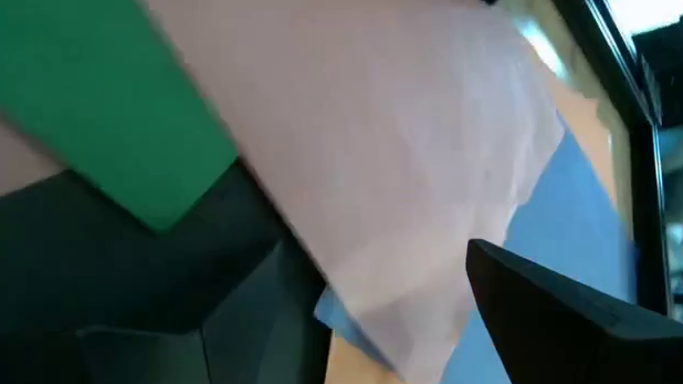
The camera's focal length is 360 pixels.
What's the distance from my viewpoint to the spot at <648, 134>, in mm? Looks like 438 mm.
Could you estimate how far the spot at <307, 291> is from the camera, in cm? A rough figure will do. I'd say 10 cm.
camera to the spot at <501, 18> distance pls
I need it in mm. Roughly 215 mm from the viewpoint.
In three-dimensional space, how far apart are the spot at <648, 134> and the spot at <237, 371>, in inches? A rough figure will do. About 22 in apart.
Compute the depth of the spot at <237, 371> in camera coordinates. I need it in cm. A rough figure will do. Around 7 cm.
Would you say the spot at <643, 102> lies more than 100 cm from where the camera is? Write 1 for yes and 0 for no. 0
